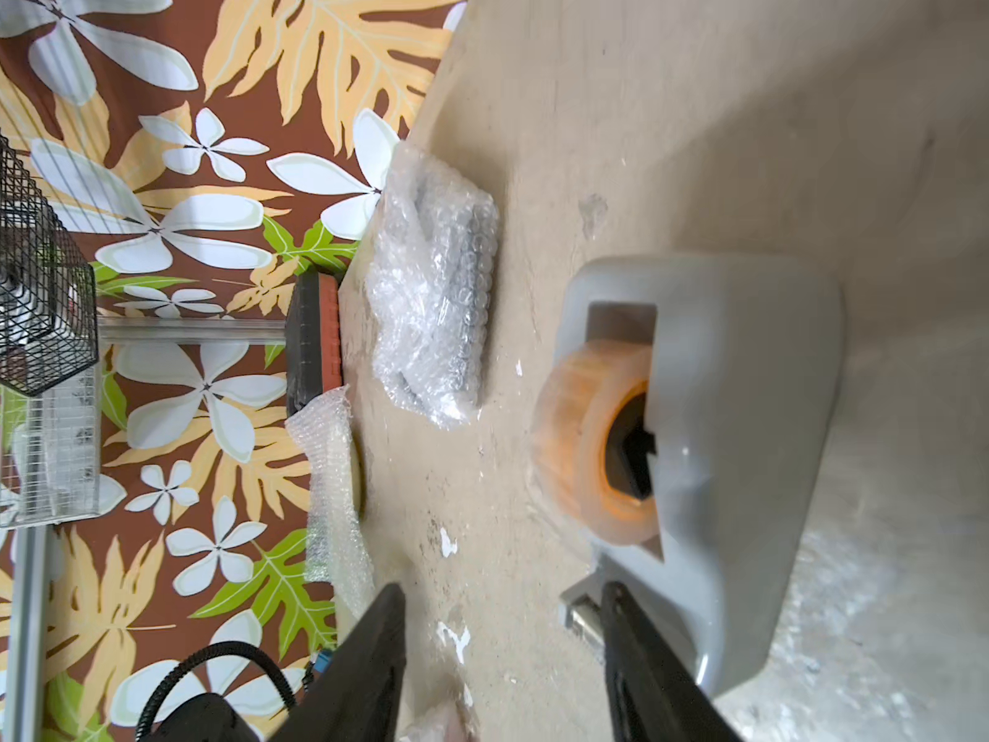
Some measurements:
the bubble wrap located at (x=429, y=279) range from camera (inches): 9
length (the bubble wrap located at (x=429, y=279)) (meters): 0.16
